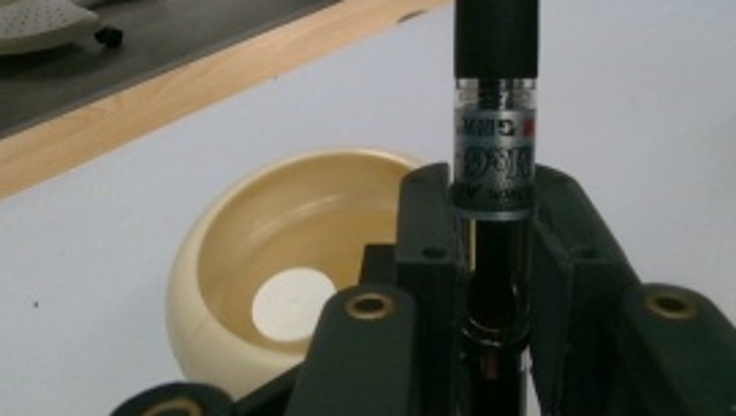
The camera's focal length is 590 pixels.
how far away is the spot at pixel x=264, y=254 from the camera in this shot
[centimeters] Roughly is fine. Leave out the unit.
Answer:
21
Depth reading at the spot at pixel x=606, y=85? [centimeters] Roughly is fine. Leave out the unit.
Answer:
38
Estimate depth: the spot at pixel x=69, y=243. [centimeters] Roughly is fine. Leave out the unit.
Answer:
33
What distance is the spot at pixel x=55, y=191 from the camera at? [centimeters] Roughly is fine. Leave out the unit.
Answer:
36
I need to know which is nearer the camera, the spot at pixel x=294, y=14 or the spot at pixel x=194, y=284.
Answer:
spot at pixel x=194, y=284
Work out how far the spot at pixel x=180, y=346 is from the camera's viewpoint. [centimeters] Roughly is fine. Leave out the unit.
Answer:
17
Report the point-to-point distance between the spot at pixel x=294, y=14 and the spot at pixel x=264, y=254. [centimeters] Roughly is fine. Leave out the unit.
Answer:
167
